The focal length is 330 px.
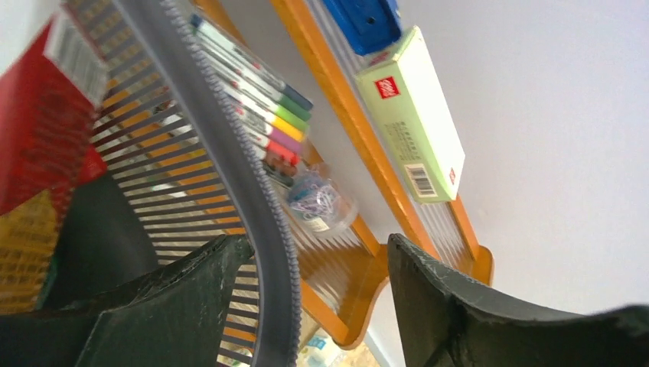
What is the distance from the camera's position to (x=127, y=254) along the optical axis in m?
0.215

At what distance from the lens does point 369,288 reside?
0.428 metres

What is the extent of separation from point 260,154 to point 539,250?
1.096ft

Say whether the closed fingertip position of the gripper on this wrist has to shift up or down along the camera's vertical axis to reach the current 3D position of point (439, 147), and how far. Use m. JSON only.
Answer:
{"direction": "up", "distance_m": 0.051}

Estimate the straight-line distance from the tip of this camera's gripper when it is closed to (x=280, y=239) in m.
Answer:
0.015

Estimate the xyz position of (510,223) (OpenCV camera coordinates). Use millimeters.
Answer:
(207, 42, 372)

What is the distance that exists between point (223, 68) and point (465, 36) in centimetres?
20.5

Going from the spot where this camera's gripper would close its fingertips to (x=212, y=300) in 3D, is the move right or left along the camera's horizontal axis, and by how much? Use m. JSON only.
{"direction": "left", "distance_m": 0.033}

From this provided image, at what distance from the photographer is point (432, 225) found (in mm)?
306

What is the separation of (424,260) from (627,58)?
26.7 centimetres

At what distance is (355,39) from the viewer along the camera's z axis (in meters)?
0.207

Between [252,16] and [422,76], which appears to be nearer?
[422,76]

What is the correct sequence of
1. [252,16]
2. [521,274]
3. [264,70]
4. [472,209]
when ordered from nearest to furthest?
[252,16], [264,70], [472,209], [521,274]

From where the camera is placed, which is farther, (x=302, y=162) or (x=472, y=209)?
(x=472, y=209)

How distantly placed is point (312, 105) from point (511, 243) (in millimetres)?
283

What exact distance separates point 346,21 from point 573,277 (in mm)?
394

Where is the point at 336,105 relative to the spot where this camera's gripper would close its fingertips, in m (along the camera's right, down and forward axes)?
(0.012, -0.071, 0.043)

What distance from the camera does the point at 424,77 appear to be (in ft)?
0.703

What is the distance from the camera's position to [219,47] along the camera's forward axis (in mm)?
272

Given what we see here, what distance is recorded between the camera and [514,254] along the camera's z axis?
398mm

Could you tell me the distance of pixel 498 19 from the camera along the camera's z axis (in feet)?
0.848

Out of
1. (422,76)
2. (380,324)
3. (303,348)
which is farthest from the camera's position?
(380,324)

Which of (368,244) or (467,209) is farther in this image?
(368,244)

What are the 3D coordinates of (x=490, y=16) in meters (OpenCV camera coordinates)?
(0.128, -0.135, 0.259)

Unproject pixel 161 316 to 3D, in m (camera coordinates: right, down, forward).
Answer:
(-0.040, 0.031, 0.078)

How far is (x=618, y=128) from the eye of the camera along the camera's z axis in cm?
27.4

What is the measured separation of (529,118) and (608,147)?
7.0 cm
